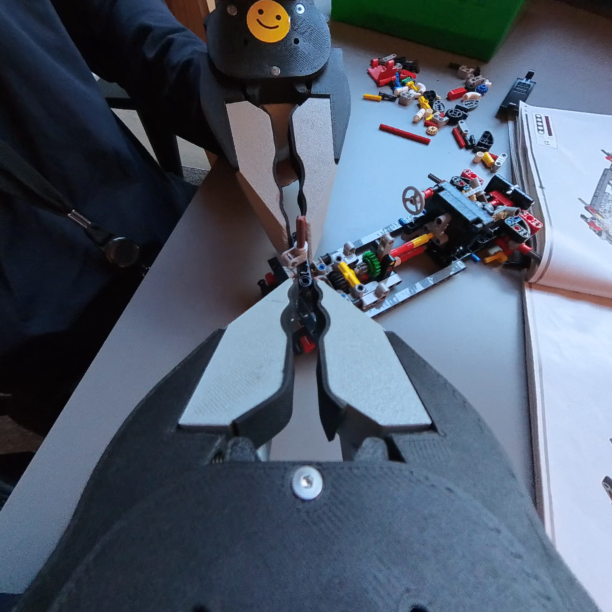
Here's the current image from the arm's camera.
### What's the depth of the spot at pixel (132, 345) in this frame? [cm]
21.4

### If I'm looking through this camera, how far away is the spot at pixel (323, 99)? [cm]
16.0

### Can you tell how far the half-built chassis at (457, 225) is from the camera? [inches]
8.2

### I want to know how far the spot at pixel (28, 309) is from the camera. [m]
0.217

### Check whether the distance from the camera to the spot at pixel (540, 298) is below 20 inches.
Yes.

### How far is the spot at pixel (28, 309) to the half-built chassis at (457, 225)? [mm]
363

